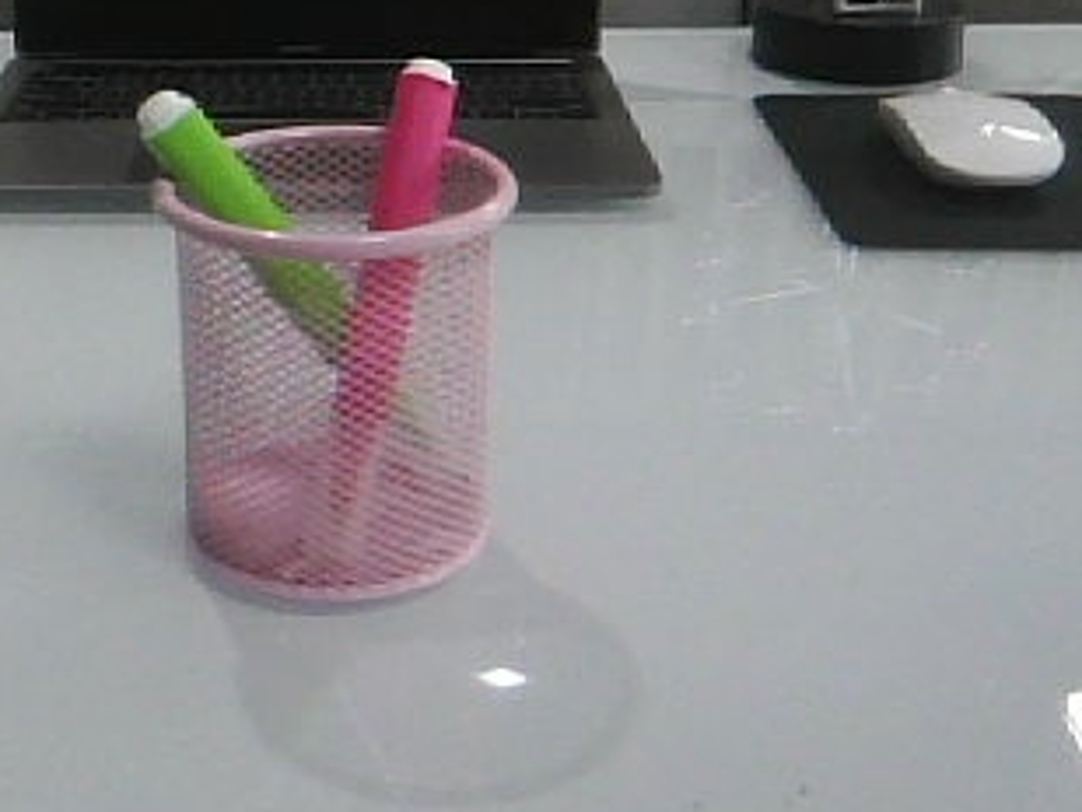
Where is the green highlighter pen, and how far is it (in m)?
(166, 124), 0.420 m
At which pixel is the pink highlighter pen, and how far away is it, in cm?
(414, 162), 44.4 cm
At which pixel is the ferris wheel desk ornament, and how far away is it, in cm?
(863, 12), 88.0 cm
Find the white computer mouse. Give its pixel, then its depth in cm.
(964, 134), 70.2 cm
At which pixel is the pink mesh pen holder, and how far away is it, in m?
(337, 390), 0.407 m
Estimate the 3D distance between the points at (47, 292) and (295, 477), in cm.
24.2
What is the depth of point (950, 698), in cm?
39.9
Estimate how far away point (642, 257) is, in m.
0.66
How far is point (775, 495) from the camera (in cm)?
48.4
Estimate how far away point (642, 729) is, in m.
0.39
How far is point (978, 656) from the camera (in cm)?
41.4
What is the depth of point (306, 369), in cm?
40.4
